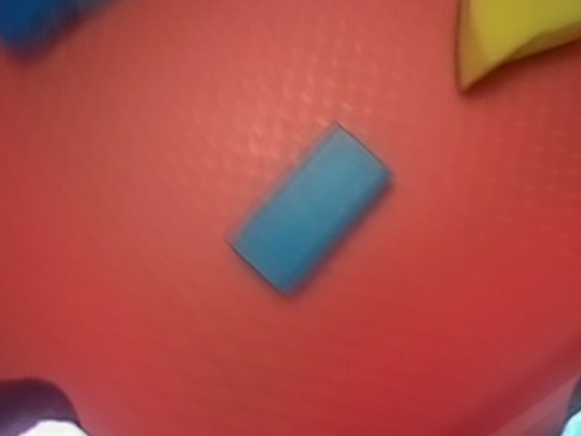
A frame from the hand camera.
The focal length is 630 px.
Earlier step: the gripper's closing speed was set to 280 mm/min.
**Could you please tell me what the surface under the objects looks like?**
A red, lightly textured surface

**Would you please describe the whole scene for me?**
A blue rectangular block lies at an angle near the middle of a red, textured surface. Part of a darker blue object shows in the top left corner, and part of a yellow object shows in the top right. Dark and pale shapes, probably parts of the gripper, are visible at the bottom corners.

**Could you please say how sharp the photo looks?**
Rather soft and slightly blurry

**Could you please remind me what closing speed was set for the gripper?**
280 mm/min

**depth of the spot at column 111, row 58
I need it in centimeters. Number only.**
26.0

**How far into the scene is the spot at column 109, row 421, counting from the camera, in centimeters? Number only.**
25.1

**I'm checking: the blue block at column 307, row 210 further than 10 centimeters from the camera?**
yes

